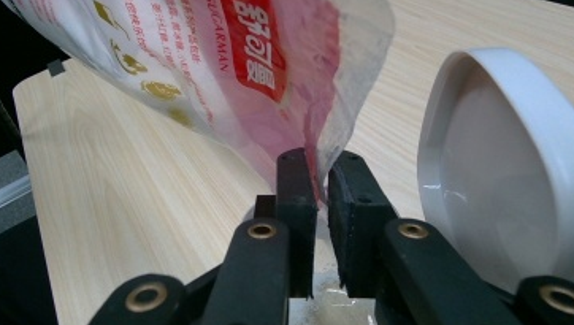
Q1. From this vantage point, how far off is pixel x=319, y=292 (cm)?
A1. approx. 23.4 cm

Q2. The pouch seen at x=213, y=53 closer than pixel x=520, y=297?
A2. no

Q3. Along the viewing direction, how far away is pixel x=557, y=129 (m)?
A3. approx. 0.071 m

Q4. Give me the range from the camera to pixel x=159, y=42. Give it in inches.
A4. approx. 6.3 in

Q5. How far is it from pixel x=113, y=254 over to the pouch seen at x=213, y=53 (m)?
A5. approx. 0.219 m

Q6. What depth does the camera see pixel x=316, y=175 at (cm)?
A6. approx. 10.1 cm

